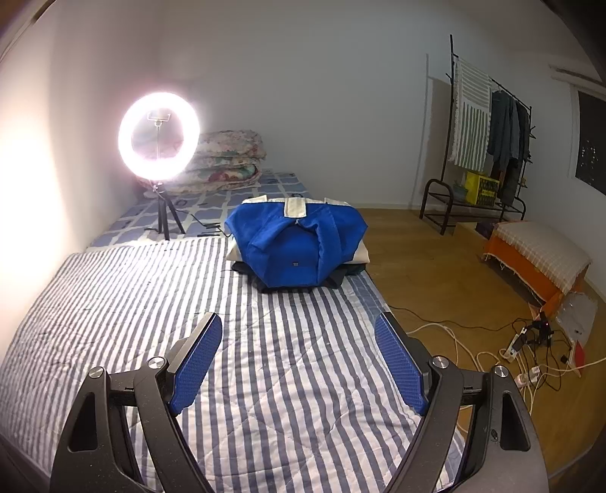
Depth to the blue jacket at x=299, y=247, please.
Around 45.6 cm.
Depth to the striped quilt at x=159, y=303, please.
Around 42.2 cm.
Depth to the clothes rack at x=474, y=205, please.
Around 180.7 cm.
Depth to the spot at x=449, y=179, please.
Around 190.4 cm.
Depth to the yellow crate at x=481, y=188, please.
Around 176.5 cm.
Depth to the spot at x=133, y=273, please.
Around 49.9 cm.
